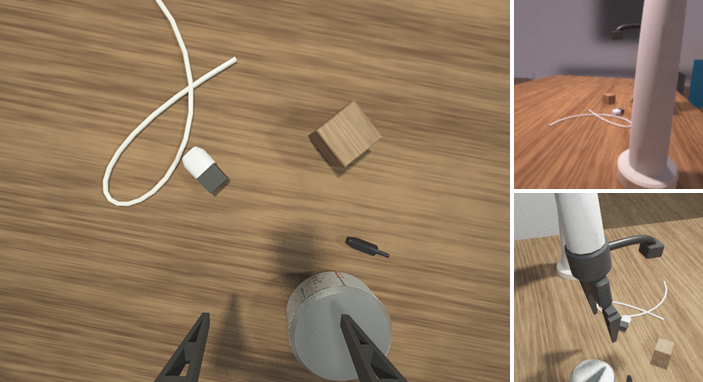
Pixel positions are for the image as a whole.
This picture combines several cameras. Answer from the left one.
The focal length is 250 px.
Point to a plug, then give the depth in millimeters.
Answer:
(204,169), 206 millimeters

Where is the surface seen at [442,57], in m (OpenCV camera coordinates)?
(0.156, -0.112, 0.206)

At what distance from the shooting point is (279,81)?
211 millimetres

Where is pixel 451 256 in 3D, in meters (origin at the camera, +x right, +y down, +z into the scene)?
(0.180, 0.060, 0.226)

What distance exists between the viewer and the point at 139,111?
21.7 centimetres

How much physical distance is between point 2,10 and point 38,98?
76mm

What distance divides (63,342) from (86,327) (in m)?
0.03

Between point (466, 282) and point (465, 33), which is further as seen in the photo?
point (466, 282)

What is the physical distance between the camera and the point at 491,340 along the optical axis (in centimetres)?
23.5

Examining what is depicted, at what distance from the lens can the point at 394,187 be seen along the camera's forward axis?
22.0 cm

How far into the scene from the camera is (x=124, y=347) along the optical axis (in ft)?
0.80

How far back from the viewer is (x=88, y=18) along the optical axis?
0.21 m

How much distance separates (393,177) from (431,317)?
0.14 meters

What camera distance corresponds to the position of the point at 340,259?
229mm

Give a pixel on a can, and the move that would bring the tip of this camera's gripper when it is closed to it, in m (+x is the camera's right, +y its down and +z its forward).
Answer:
[322,321], offset (0.043, 0.031, 0.056)

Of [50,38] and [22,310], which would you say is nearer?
[50,38]

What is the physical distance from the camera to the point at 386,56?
207 millimetres

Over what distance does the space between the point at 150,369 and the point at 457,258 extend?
0.31 meters

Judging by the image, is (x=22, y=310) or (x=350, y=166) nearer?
(x=350, y=166)

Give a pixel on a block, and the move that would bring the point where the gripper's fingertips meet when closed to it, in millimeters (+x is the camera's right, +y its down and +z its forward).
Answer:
(345,135), offset (55, -115, 39)
